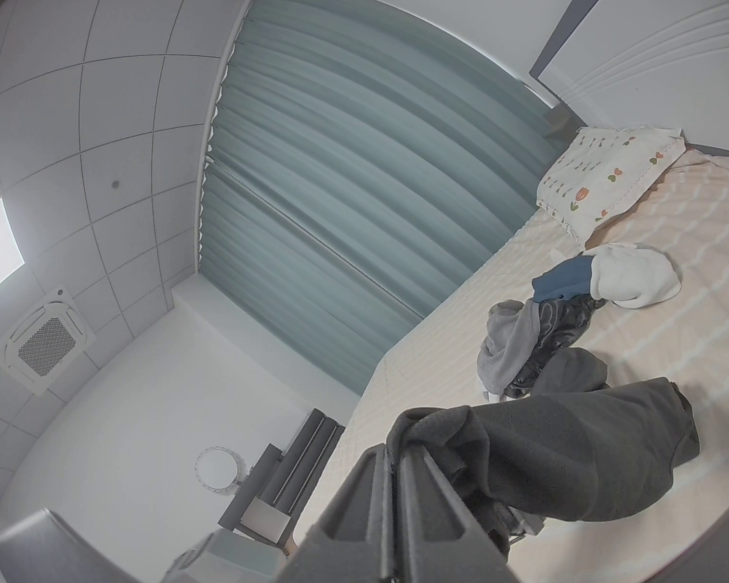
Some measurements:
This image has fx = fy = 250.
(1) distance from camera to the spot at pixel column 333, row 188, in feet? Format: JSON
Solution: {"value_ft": 5.9}
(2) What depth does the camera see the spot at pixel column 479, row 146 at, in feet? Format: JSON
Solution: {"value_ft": 4.2}
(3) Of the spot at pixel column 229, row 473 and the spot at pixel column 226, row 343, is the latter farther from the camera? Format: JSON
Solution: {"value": true}
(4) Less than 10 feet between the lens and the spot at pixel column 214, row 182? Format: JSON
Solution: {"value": true}
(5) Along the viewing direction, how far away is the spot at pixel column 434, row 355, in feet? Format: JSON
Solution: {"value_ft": 3.6}
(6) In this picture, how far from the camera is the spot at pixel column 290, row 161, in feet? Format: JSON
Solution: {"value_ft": 6.0}
